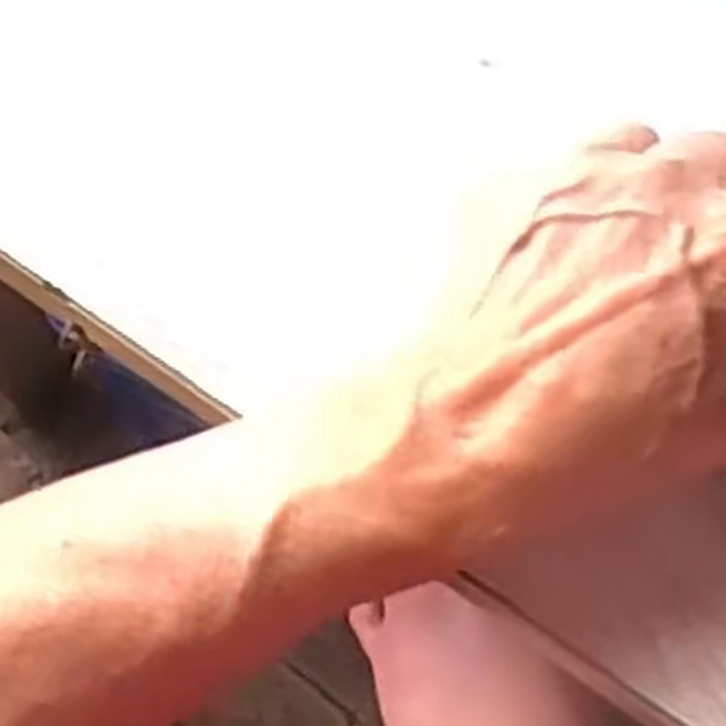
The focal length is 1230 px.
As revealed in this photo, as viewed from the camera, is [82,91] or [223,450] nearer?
[223,450]

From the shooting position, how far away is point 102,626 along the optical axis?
0.297 m

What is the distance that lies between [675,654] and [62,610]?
164 millimetres

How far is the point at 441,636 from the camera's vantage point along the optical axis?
0.548 metres

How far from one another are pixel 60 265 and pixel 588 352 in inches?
6.73

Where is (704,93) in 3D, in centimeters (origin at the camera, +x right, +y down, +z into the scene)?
(11.1, -8.8, 40.5)

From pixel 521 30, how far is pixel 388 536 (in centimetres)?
19.7

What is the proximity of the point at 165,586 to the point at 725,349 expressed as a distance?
0.488 ft

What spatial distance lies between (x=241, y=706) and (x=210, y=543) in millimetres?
838

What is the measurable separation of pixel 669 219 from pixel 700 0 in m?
0.143

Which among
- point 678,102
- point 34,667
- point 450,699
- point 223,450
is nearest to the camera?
point 34,667

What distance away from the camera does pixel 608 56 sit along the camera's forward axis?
16.17 inches

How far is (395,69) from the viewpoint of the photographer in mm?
413

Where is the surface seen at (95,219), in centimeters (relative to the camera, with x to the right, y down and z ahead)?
(-8.6, -4.6, 39.0)

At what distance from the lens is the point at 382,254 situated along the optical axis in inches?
15.04

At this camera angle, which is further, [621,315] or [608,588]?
[608,588]

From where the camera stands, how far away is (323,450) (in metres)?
0.316

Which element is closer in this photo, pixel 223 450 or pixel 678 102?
pixel 223 450

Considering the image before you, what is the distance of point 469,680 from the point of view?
53.0 centimetres

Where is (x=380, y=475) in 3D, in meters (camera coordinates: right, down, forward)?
(0.004, 0.027, 0.302)

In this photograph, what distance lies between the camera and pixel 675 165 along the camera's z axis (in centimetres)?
31.9

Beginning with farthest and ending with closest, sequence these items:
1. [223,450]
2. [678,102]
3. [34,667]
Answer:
1. [678,102]
2. [223,450]
3. [34,667]

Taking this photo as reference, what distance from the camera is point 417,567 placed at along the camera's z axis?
0.307 metres
